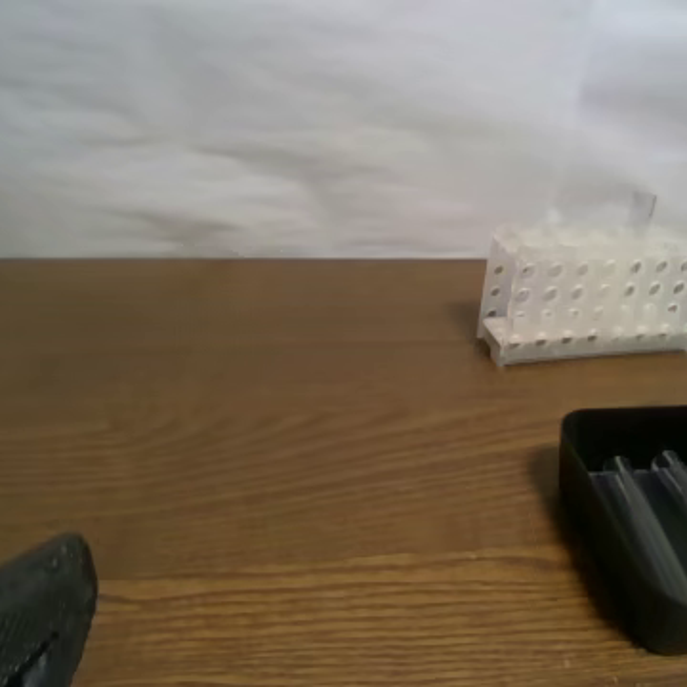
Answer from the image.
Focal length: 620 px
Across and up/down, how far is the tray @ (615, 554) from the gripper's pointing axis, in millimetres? Right: 101 mm; down: 144 mm
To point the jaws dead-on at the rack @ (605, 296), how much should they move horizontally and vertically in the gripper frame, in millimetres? Right: 152 mm; down: 101 mm
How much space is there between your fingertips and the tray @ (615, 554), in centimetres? 23.2 cm
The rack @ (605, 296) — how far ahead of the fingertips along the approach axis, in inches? 14.7 in
